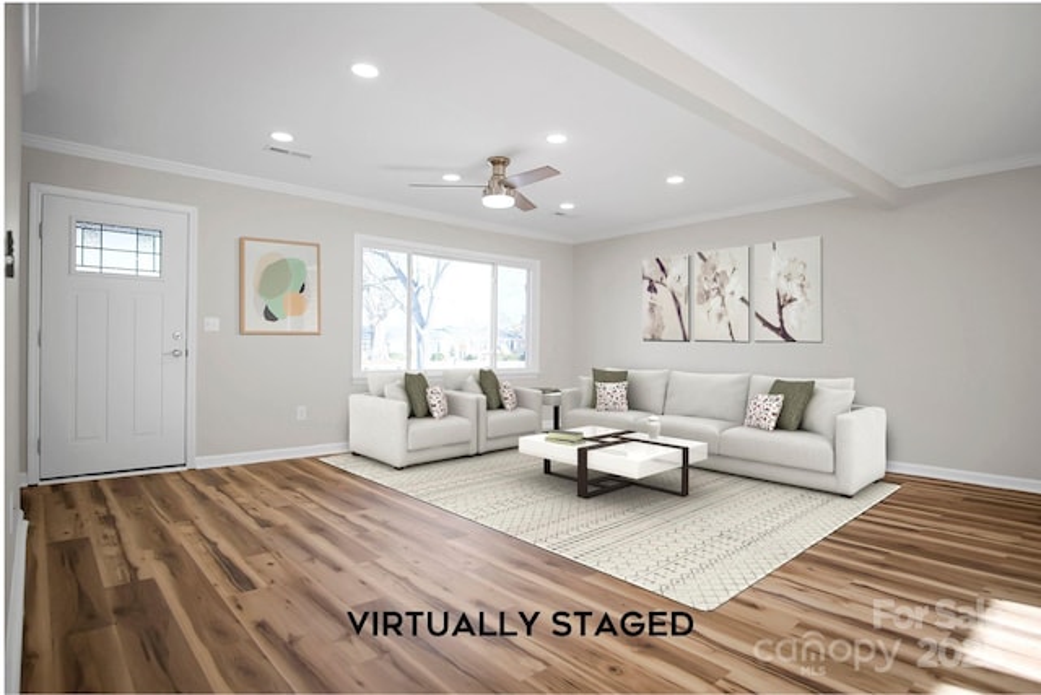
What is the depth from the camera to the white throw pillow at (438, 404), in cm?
541.0
